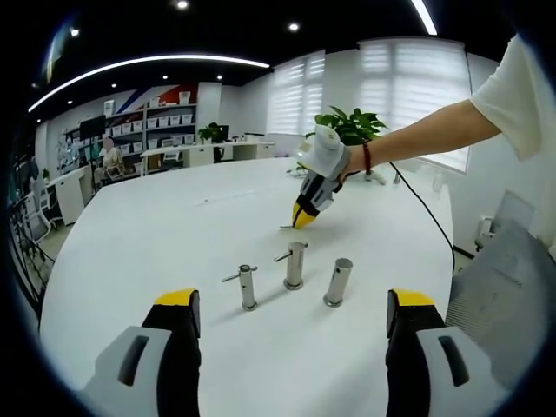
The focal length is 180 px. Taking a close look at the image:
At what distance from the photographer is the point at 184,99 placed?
3.656 meters

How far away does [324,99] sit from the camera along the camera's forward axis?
2.703 metres

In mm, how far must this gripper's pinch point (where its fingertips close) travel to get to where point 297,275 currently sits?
111

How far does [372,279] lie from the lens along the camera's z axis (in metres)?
0.249

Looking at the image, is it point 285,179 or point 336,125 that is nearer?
point 285,179

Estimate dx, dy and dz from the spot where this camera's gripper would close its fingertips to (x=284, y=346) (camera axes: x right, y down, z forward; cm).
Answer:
(-1.0, 7.9, 3.6)

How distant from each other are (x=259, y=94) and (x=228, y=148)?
1.683 meters

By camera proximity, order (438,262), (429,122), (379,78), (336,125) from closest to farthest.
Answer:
(429,122) < (438,262) < (336,125) < (379,78)

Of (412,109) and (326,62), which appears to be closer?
(412,109)

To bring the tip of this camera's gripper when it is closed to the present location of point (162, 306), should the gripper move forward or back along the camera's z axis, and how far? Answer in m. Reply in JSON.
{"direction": "back", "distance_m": 0.044}

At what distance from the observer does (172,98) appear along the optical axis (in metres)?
3.527

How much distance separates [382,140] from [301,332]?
11.85 inches

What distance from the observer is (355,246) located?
33.3cm

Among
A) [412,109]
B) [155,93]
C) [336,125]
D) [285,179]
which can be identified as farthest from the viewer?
[155,93]

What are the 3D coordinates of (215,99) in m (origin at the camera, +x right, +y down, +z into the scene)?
(-2.160, -3.239, 4.265)

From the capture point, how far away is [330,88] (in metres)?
2.540

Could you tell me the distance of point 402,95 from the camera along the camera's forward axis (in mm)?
1718

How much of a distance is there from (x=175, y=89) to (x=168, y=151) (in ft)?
9.314

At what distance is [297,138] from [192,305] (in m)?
3.623

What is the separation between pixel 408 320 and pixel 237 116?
5.926 metres

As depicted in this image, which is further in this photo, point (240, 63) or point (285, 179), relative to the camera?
point (240, 63)

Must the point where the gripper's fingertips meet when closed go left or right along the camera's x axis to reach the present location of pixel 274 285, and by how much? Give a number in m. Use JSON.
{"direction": "left", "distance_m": 0.025}

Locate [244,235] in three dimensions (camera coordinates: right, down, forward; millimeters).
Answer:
(-88, 46, 341)

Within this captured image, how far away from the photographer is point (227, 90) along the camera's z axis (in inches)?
172.84

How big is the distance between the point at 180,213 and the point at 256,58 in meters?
4.648

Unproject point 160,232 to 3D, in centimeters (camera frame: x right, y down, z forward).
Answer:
(-27.4, 4.4, 31.3)

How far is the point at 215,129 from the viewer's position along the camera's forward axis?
293.2 centimetres
